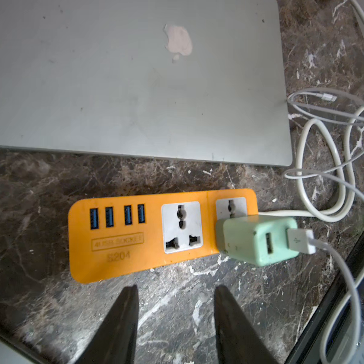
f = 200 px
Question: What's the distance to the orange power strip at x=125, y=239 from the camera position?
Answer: Around 13.6cm.

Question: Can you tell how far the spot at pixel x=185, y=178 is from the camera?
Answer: Around 19.7cm.

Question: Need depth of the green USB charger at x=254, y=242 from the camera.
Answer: Around 13.0cm.

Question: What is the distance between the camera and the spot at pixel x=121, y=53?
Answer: Around 16.6cm.

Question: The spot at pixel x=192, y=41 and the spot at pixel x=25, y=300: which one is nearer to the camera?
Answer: The spot at pixel x=25, y=300.

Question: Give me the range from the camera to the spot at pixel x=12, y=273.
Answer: Around 12.9cm.

